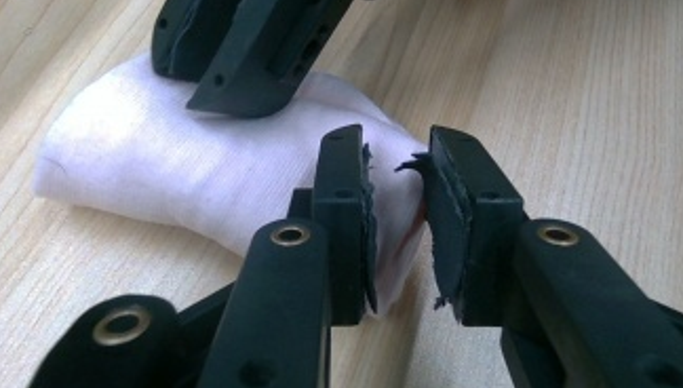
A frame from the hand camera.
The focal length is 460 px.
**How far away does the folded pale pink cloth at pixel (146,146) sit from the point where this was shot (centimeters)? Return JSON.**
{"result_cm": 9.7}

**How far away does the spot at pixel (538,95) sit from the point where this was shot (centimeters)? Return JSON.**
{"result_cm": 14.3}

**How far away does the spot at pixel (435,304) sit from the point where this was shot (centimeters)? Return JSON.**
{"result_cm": 10.7}

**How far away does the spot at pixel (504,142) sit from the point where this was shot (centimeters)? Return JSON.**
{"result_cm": 13.5}

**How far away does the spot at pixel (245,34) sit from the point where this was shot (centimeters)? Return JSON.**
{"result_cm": 9.6}

